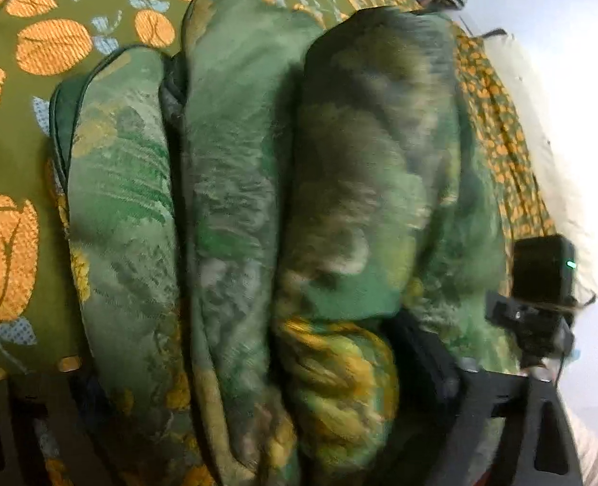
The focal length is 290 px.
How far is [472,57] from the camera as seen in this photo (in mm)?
1051

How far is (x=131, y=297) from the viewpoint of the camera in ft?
0.20

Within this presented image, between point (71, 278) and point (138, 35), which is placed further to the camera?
point (138, 35)

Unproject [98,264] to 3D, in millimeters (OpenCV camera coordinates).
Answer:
(-47, 6, 58)

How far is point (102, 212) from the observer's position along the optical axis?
59mm

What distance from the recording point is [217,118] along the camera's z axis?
6.9 centimetres

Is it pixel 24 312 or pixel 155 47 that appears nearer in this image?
pixel 24 312

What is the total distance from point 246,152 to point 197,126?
0.049 ft

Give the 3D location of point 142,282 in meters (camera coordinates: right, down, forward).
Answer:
(-0.037, 0.010, 0.063)

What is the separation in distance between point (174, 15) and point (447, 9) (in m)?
2.62

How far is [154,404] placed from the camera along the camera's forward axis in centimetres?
6.0

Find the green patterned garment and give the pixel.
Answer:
[270, 203]

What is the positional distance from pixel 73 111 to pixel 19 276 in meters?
0.06

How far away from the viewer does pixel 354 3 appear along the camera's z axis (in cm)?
33.1

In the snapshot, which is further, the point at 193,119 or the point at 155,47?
the point at 155,47

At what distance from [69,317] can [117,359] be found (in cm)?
3.5

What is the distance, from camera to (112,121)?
0.06m

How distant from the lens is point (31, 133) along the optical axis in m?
0.07
